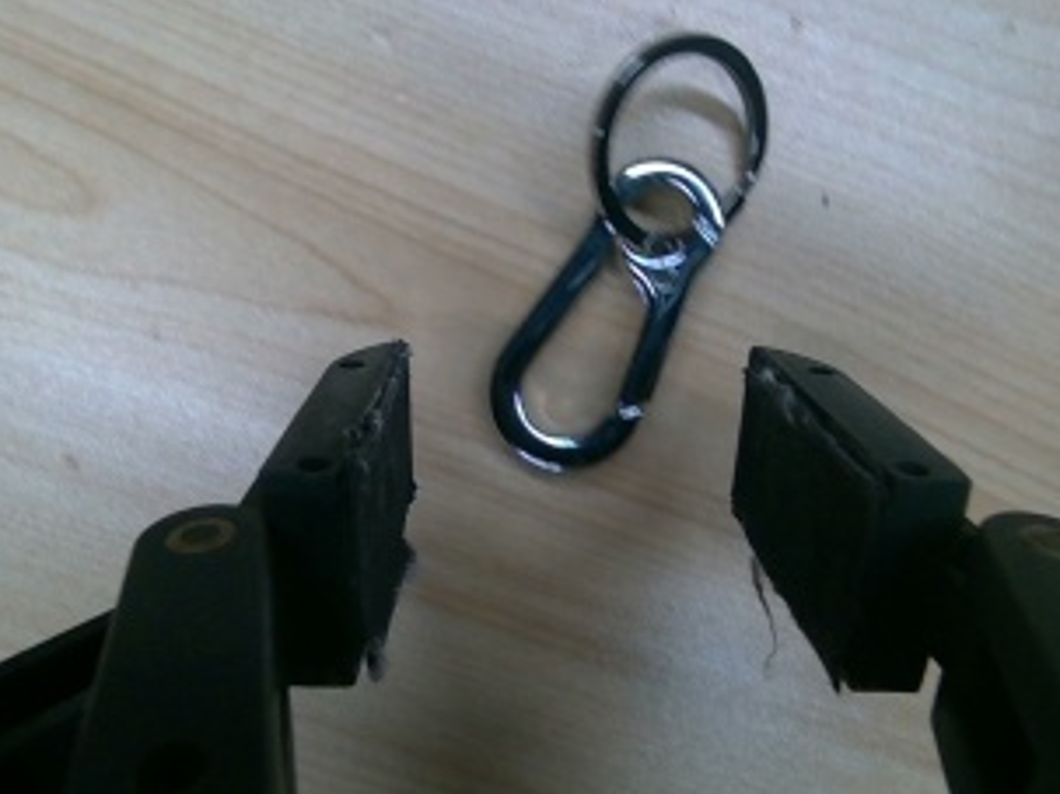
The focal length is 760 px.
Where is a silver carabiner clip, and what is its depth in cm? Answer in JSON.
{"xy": [666, 260], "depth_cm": 11.3}
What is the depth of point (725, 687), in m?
0.124
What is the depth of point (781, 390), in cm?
8.8
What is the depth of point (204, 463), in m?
0.120
